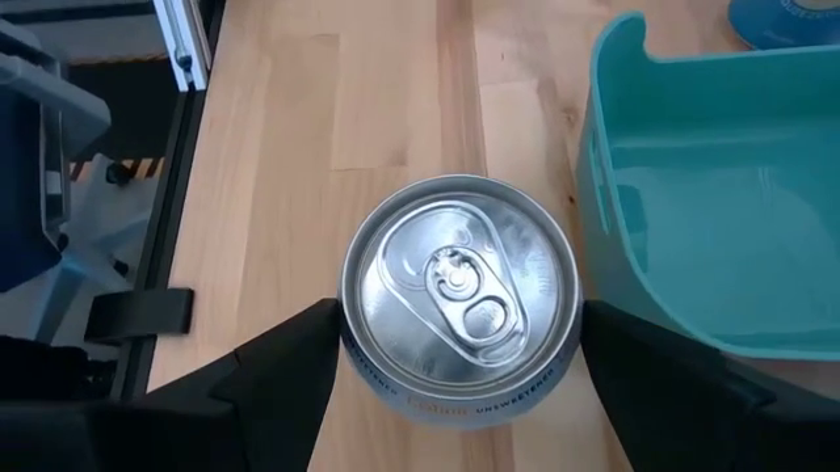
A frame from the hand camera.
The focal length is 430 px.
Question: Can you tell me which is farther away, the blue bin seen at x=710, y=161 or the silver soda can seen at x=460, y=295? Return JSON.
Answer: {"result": "blue bin"}

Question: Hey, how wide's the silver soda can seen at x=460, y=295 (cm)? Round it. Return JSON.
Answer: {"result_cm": 6}

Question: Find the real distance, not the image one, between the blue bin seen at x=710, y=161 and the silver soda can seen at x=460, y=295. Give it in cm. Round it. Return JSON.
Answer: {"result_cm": 21}

